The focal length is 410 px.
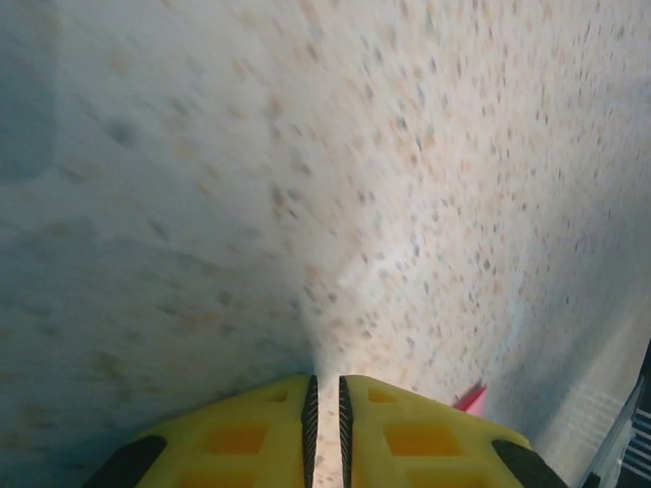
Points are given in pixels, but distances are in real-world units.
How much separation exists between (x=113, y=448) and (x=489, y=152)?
0.385 ft

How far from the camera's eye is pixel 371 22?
79 millimetres

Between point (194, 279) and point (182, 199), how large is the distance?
0.014m

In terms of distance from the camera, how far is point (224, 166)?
66 mm

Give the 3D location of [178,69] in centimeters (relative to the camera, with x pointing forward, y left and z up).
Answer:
(5.7, 2.1, 2.5)

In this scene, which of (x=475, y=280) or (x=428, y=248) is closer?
(x=428, y=248)

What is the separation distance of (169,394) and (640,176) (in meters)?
0.308

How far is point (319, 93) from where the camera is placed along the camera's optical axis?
75 mm

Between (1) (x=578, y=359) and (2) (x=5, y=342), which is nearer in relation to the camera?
(2) (x=5, y=342)

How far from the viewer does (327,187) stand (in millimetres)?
82

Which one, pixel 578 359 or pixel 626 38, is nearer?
pixel 626 38

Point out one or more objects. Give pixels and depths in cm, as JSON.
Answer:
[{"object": "paper", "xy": [472, 397], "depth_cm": 16.5}]

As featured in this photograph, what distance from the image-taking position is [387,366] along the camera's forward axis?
0.115 m

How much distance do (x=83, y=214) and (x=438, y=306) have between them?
10.1 cm

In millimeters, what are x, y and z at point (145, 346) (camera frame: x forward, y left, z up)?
(65, 29, -16)

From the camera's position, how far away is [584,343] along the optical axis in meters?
0.278

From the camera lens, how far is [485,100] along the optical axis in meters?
0.114

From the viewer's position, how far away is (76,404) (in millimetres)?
60
